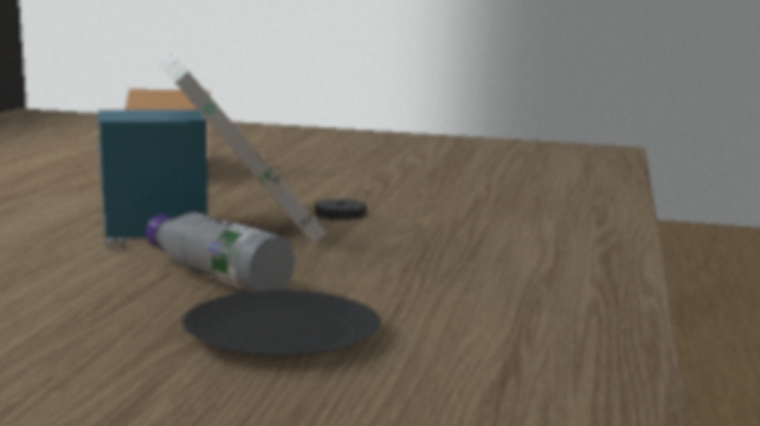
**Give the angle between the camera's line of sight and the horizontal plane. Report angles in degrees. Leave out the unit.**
13

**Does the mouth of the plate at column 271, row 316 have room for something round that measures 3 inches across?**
yes

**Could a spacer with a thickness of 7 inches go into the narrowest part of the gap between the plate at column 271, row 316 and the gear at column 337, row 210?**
yes

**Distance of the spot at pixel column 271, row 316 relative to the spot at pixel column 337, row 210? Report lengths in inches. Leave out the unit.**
13

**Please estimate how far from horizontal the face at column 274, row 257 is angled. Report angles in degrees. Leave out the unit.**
90

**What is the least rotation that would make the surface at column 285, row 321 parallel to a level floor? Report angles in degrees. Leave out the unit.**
1

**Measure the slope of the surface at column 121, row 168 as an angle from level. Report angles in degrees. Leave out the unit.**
90

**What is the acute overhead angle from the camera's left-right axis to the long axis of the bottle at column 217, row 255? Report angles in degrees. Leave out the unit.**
42

